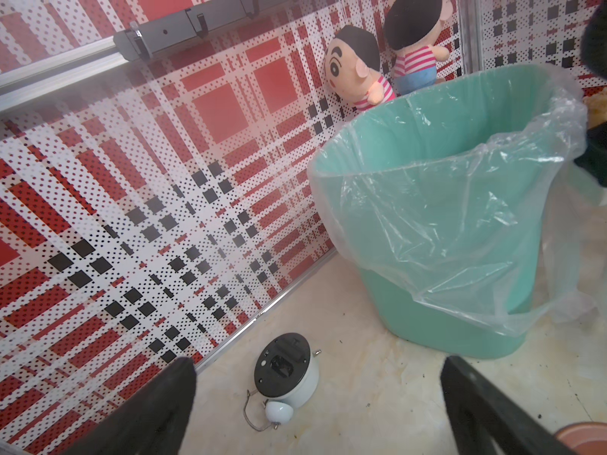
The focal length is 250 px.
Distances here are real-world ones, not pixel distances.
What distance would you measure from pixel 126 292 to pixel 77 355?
110 millimetres

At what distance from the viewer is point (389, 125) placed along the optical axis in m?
0.371

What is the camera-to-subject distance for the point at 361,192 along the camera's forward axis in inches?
8.33

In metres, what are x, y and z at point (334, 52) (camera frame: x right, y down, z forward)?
(0.054, -0.283, 0.435)

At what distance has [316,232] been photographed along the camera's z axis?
622mm

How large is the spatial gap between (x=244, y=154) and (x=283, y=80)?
149 mm

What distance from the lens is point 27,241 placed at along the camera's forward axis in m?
0.361

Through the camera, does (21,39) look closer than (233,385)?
Yes

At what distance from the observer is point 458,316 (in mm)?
222

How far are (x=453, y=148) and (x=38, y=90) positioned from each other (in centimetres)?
52.1

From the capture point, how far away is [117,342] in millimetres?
450

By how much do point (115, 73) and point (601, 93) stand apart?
786 millimetres

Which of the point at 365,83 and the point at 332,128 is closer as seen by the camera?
the point at 365,83

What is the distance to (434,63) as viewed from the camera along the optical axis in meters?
0.507

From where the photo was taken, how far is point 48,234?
37.0cm

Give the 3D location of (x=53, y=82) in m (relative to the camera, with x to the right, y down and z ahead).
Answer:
(-0.292, -0.159, 0.313)

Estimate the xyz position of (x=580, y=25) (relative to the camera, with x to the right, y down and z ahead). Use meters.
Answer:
(0.588, -0.402, 0.506)

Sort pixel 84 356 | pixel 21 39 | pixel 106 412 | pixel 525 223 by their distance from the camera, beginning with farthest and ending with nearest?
pixel 106 412
pixel 84 356
pixel 21 39
pixel 525 223

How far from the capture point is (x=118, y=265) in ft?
1.392

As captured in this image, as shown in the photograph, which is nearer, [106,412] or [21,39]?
[21,39]

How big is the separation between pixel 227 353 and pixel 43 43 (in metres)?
0.491

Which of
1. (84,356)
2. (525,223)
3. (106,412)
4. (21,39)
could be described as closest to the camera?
(525,223)

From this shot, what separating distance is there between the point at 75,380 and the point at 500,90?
2.366 feet
